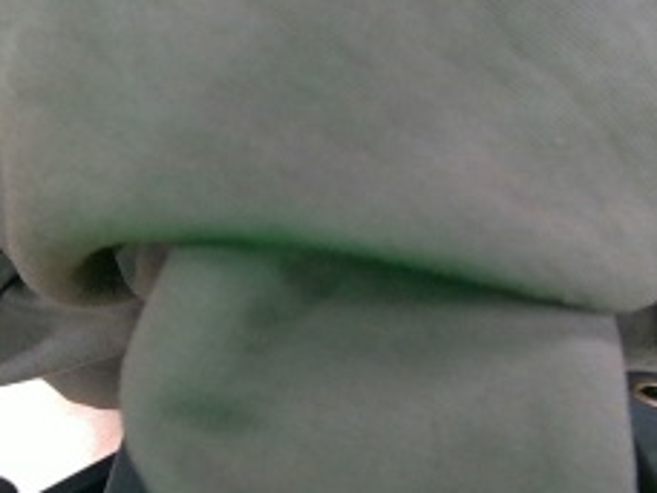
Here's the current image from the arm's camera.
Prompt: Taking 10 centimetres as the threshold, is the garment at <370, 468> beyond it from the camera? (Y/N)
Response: N

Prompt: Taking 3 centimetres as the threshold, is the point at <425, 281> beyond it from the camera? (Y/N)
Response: Y

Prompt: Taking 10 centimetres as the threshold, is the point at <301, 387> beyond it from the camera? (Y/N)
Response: N

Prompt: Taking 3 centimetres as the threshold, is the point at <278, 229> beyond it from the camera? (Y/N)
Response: Y

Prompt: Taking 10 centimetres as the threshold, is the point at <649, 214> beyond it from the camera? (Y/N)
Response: N

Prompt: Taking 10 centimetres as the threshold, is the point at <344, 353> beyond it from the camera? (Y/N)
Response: N

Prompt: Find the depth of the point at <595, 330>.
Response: 6.4 centimetres

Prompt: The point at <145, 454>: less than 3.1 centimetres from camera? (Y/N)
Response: N

